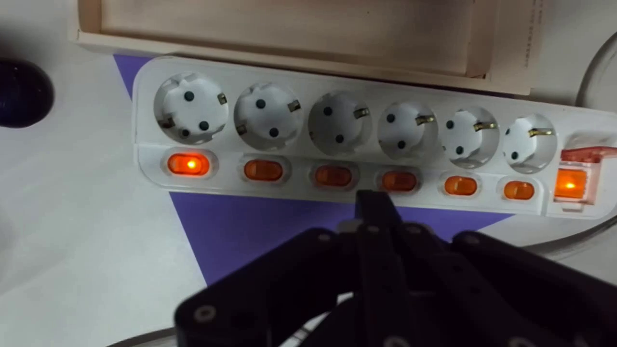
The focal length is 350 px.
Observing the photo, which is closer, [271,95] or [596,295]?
[596,295]

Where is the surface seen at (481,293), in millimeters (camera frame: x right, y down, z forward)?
(42, 29, 88)

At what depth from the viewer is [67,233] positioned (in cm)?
22.9

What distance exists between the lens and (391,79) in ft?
0.739

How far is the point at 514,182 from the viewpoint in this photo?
0.758ft

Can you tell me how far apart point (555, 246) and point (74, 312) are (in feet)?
1.194

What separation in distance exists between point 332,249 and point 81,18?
0.617ft

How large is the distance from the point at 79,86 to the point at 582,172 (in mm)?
333

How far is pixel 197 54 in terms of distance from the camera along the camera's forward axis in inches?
7.92

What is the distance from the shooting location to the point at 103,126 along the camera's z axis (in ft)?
0.738

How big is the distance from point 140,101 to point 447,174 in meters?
0.185

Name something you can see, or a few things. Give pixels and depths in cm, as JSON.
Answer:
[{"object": "wooden tray", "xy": [299, 61], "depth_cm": 21.1}, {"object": "square switch", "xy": [571, 183], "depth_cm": 24.1}]

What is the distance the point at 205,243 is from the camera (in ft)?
0.801

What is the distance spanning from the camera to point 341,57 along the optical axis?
0.239 metres

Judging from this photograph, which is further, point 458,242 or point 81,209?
point 81,209

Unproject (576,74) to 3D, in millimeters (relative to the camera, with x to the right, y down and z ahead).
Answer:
(206, -78, 275)

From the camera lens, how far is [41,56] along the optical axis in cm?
21.5

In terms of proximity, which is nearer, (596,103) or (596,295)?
(596,295)
